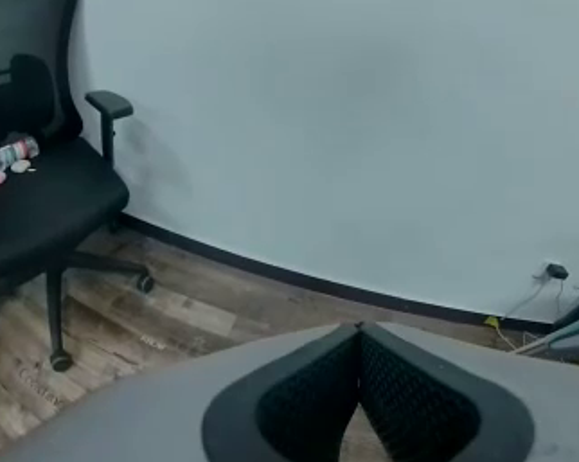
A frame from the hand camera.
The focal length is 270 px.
Operator: Q: distance between pixel (578, 65) and pixel (322, 347)? Report lengths in inches.
Robot: 33.6 inches
Operator: Is pixel (560, 268) nearer to the camera than pixel (578, 65), or the other way round?
Robot: pixel (578, 65)
Operator: Please compare pixel (322, 347) and pixel (525, 155) and say which is nearer to the camera.
Robot: pixel (322, 347)
Operator: Report the point-to-point distance between pixel (574, 178) and pixel (414, 148). Report lengths in inches.
Robot: 21.0 inches
